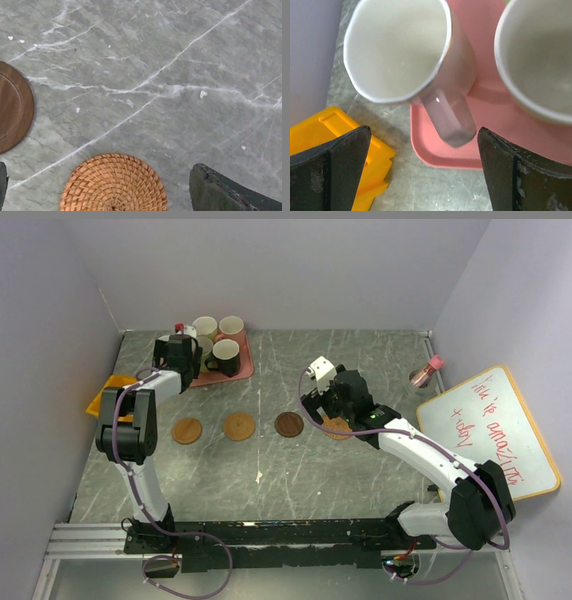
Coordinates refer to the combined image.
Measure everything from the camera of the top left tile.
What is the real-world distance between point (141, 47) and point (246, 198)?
26.3 centimetres

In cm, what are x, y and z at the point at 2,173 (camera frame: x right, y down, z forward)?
(-6.5, 3.2, 13.9)

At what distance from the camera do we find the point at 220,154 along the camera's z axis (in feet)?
1.158

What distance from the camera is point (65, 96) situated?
302 mm

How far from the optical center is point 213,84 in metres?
0.366

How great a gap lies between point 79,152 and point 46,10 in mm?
145

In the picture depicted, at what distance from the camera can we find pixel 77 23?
32.1cm

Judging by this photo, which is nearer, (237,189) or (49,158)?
(237,189)

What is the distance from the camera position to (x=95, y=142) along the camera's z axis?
0.998ft

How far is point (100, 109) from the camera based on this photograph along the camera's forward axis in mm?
313

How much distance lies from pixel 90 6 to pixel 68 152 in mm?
153

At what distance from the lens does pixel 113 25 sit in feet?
1.100

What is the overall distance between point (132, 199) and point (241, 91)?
18.1cm

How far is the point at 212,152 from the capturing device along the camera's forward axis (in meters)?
0.350

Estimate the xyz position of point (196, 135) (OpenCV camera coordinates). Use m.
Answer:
(0.059, 0.033, 0.346)

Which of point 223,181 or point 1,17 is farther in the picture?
point 1,17

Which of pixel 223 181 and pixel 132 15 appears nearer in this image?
pixel 223 181
